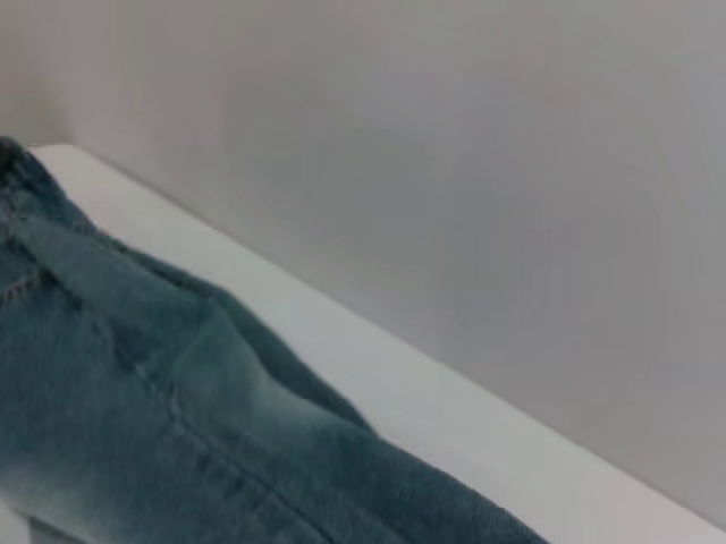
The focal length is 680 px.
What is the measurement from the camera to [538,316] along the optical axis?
1.353 ft

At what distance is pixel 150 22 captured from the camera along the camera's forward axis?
0.602 metres

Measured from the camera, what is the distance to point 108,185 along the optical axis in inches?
28.51

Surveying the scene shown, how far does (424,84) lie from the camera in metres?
0.409

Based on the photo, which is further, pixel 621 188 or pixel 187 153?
pixel 187 153

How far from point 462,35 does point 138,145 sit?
0.431 m

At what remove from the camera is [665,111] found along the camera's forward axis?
31.5 cm

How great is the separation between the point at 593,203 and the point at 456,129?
93 mm

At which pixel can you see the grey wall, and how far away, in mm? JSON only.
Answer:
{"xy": [454, 170], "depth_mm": 417}

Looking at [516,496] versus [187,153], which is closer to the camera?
[516,496]

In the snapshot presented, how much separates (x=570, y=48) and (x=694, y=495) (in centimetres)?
25.0

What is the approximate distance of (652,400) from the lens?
14.87 inches

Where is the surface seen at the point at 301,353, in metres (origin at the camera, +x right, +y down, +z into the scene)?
(-0.050, 0.057, 0.492)

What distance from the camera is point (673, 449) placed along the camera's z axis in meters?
0.380

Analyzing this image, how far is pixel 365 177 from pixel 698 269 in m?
0.225

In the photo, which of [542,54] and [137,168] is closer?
[542,54]

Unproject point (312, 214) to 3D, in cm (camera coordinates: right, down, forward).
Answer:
(-4.5, -4.6, 53.6)

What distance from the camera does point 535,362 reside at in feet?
1.399
